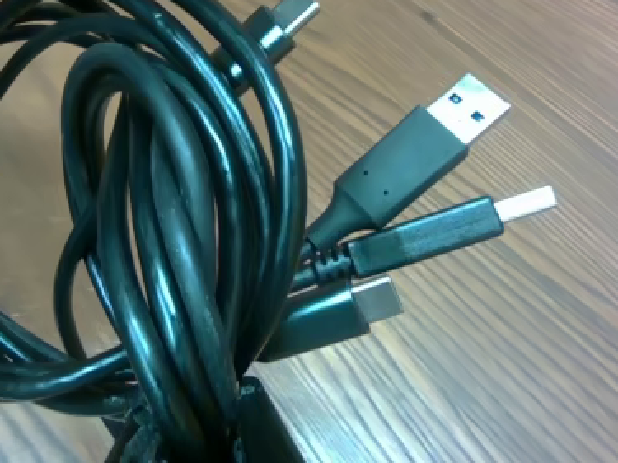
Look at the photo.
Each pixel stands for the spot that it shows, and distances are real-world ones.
d(point (486,170), point (159,37)) - 310 millimetres
depth of point (486,170) - 371 millimetres
camera range to point (495,172) - 372 millimetres
distance point (94,445) to point (402,351) - 164 millimetres
